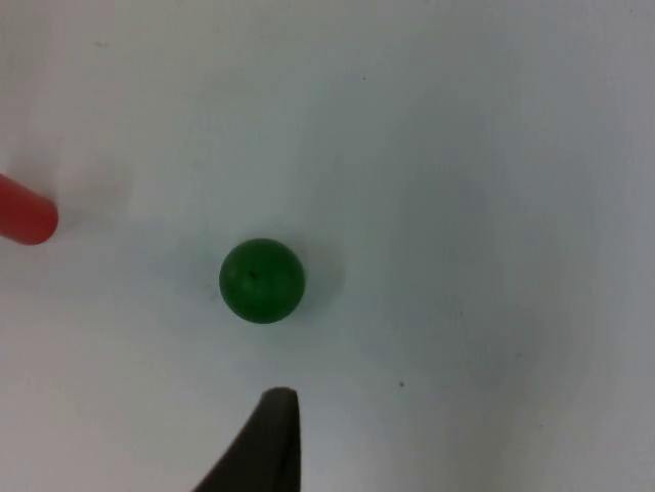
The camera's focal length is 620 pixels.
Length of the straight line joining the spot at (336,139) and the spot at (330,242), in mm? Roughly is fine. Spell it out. Sixty-two millimetres.
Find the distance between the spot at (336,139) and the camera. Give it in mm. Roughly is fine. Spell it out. Three hundred sixty-six millimetres.
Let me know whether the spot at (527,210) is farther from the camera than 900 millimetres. No.
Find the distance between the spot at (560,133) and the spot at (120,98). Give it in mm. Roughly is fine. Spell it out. Two hundred fifty-nine millimetres.
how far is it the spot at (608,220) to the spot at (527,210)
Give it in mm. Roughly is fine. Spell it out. Forty-four millimetres.
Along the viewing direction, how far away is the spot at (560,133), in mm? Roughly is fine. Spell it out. Three hundred sixty-two millimetres.
